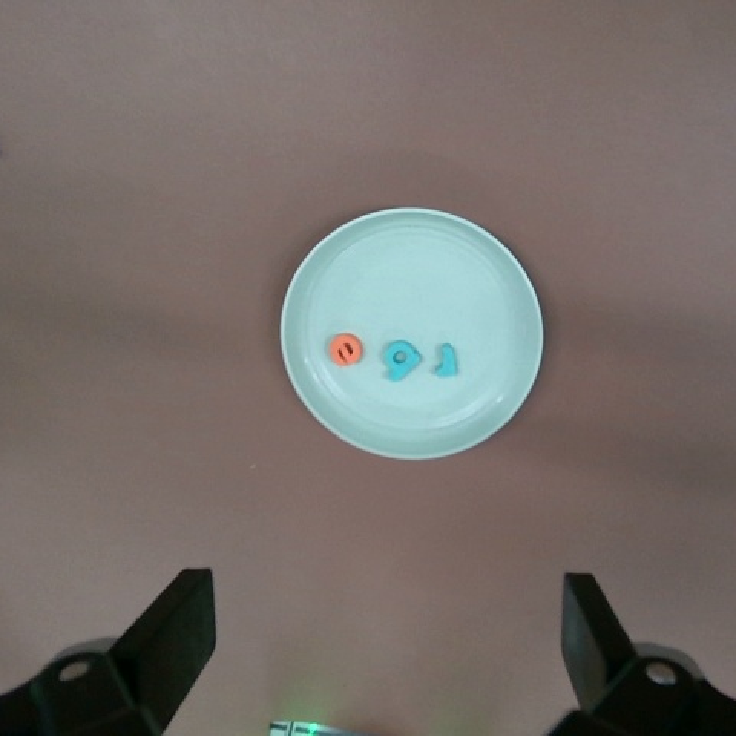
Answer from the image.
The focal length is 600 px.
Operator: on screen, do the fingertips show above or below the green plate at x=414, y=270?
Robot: below
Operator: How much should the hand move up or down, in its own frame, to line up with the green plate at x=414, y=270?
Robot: up 10.1 cm
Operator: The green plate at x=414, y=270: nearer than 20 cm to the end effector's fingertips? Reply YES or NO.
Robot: NO
